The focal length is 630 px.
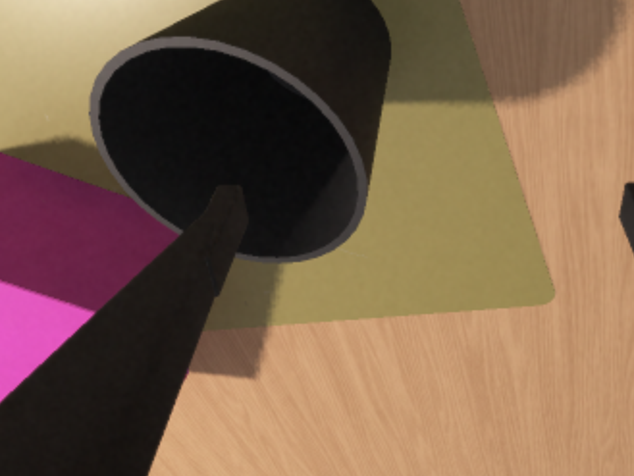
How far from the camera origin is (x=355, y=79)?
202 millimetres

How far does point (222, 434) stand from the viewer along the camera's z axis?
1.875 ft

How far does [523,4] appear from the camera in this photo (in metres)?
0.222

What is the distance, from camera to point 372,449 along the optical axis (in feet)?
1.699

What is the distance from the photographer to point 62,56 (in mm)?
321

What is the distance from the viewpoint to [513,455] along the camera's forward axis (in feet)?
1.520

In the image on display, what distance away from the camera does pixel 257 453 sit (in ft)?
1.905

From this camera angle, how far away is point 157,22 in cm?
28.8
